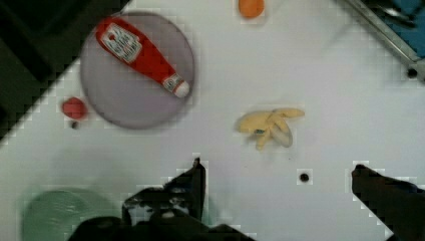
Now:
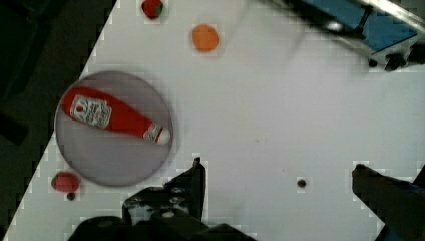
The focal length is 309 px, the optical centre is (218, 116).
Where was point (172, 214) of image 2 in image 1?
on the gripper
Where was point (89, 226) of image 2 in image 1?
on the gripper
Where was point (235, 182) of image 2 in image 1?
hidden
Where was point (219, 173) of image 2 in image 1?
hidden
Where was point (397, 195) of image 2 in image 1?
on the gripper
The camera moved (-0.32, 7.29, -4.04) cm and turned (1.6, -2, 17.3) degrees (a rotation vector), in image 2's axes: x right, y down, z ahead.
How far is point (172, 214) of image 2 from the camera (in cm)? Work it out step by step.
In image 1: it moves with the camera, so can't triangulate
Depth by eye ≈ 10.1 cm
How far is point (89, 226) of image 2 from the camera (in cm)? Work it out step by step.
In image 1: it moves with the camera, so can't triangulate
Depth by eye ≈ 9.4 cm
